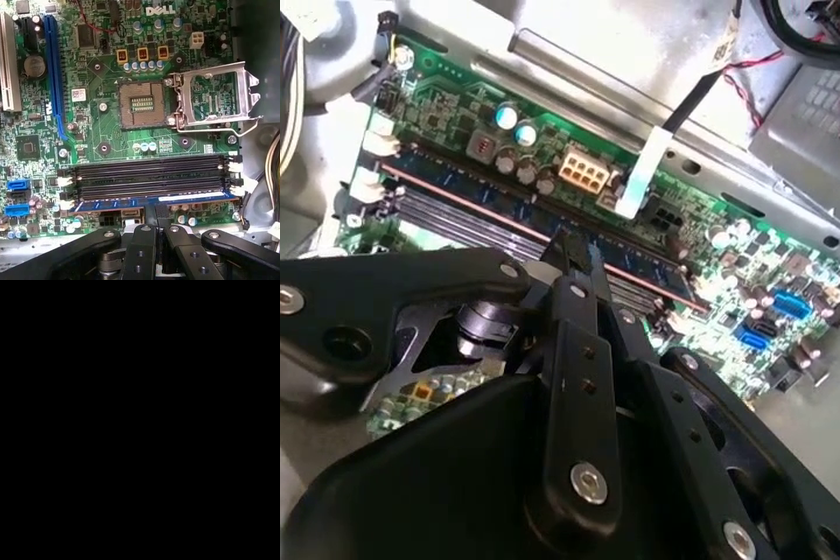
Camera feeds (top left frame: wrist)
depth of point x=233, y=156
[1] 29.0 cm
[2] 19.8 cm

2

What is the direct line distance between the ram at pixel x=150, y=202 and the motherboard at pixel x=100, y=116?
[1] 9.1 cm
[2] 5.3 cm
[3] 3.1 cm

1

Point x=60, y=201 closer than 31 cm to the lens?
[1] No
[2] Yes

2

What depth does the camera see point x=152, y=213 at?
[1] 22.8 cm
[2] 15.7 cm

2

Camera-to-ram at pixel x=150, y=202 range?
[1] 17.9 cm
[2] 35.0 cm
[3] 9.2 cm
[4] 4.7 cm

1

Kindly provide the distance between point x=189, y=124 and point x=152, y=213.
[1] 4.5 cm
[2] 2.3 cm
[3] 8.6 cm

3

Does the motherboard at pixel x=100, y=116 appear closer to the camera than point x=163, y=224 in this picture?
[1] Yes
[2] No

2

